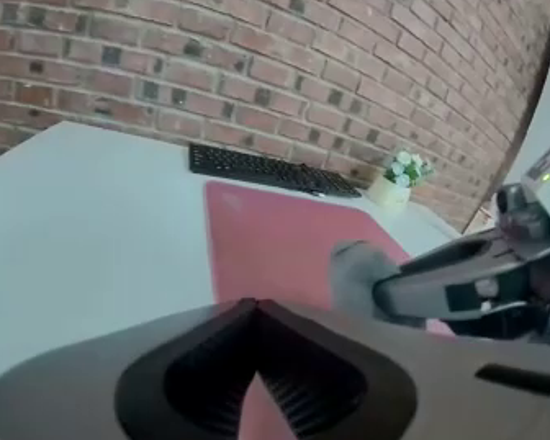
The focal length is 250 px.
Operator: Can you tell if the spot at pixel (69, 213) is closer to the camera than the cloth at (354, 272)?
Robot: No.
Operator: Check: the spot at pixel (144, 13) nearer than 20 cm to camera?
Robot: No.
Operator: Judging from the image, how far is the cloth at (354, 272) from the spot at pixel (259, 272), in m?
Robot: 0.138 m.
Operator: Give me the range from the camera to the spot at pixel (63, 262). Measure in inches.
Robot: 7.4 in.
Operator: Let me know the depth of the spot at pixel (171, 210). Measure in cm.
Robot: 32.4 cm.
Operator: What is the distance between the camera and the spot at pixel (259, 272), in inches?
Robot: 11.5 in.
